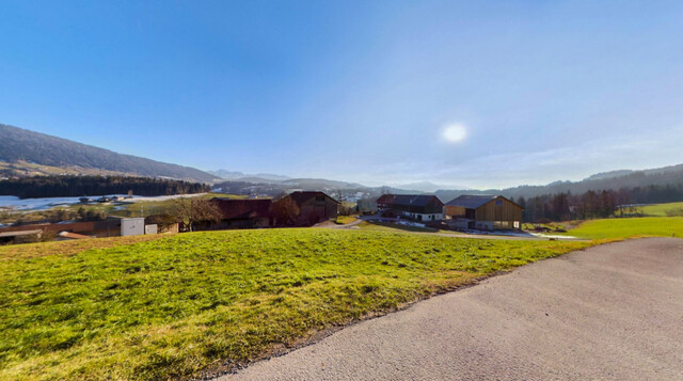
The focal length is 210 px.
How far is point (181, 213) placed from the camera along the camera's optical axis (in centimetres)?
3550

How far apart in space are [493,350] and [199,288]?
9.53 m

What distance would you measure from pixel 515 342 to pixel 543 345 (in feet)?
1.87

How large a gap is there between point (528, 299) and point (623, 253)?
12.9 m

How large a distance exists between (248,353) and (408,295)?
4982 millimetres

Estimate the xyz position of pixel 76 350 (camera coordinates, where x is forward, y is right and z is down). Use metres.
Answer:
(4.86, -6.06, 3.66)

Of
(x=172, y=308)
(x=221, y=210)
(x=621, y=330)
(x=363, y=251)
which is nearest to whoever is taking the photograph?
(x=621, y=330)

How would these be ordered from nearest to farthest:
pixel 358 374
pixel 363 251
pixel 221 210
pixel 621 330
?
1. pixel 358 374
2. pixel 621 330
3. pixel 363 251
4. pixel 221 210

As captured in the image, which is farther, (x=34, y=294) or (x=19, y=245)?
(x=19, y=245)

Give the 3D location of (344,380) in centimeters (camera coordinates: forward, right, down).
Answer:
(383, 5, 341)

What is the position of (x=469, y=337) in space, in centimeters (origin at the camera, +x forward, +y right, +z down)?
(501, 300, 347)

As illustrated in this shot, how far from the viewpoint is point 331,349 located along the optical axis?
463 centimetres

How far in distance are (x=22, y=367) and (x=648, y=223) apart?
80.1 meters

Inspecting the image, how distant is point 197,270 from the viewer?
10109 millimetres

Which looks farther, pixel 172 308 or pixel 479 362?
pixel 172 308

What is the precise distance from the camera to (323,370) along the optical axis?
4.05 metres

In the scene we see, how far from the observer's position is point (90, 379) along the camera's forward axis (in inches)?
150

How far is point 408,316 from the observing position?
5918 mm

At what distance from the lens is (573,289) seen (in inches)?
307

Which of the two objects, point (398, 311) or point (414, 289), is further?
point (414, 289)

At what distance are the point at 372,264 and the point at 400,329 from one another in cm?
646

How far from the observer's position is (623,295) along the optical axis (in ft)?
24.1

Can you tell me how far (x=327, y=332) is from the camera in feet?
17.2
